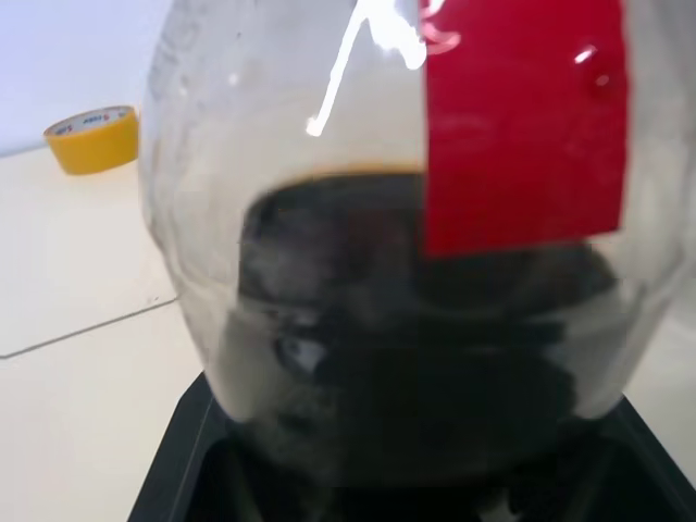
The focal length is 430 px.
greater camera distance (the surface at (x=82, y=148), the surface at (x=23, y=346)):
The surface at (x=82, y=148)
the surface at (x=107, y=145)/the surface at (x=128, y=323) farther from lens:
The surface at (x=107, y=145)
measured depth of the surface at (x=203, y=458):
6.2 cm
the surface at (x=75, y=164) distance to camera:
45.6 cm
the surface at (x=69, y=127) camera depth:
46.8 cm
the surface at (x=203, y=458) distance from the surface at (x=128, y=323):
21.8 cm
